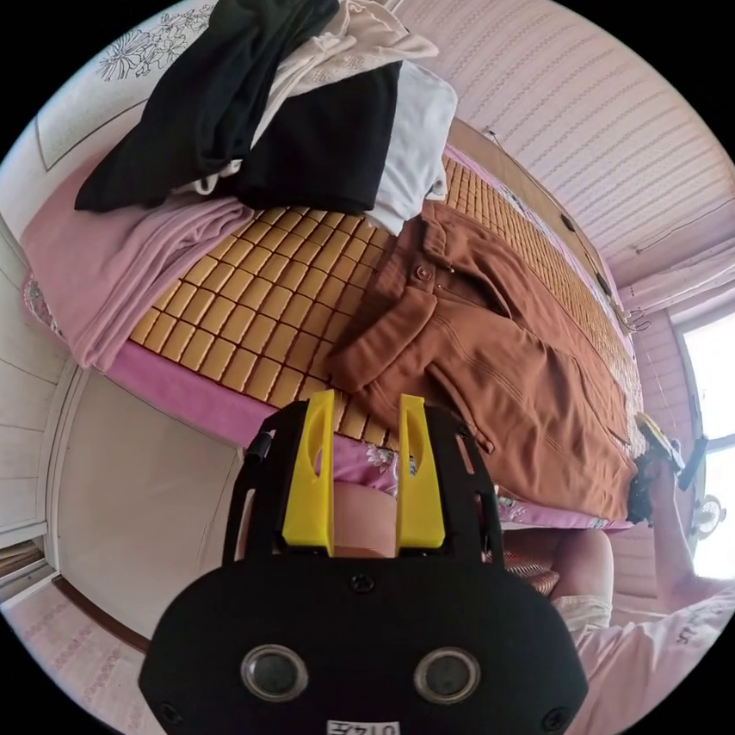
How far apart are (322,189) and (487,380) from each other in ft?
0.870

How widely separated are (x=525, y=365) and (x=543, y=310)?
0.254 metres

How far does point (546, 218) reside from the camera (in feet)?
2.577

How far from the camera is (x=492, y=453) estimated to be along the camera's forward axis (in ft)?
0.834

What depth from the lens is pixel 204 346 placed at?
0.196 meters

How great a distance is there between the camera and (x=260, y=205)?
213 mm

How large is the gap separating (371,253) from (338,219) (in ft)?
0.236

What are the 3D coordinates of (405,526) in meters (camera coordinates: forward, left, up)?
(0.060, -0.011, -0.045)

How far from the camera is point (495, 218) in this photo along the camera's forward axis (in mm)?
500

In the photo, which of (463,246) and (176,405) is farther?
(463,246)

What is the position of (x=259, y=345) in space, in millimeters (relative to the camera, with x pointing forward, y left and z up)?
(215, 101, 22)

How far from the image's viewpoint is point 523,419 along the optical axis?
0.277m

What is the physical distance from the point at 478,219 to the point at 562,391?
1.289 feet

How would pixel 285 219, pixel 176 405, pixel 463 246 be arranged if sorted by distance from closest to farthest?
pixel 176 405
pixel 285 219
pixel 463 246

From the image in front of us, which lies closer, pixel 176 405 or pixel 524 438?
pixel 176 405

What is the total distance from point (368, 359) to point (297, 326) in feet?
0.258

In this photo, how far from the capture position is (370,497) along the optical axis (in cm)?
20.9

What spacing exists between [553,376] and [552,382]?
1.1 cm

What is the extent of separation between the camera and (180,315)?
19.5cm

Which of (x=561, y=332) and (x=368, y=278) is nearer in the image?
(x=368, y=278)

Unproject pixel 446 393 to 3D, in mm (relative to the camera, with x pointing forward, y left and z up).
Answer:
(251, -85, -27)

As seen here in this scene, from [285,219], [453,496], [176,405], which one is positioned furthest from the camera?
[285,219]

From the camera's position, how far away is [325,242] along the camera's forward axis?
28.1 cm
